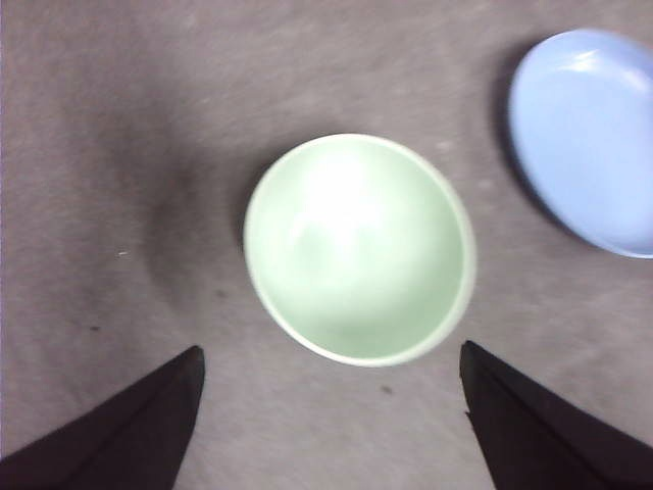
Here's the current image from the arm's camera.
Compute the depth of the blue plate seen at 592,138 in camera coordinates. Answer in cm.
39.6 centimeters.
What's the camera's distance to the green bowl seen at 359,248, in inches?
12.4 inches.
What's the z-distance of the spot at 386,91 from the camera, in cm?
36.1 centimeters.
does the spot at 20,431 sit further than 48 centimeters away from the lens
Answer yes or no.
No.
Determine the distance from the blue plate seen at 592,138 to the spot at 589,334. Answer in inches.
6.5 inches.
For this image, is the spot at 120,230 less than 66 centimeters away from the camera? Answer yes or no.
Yes.
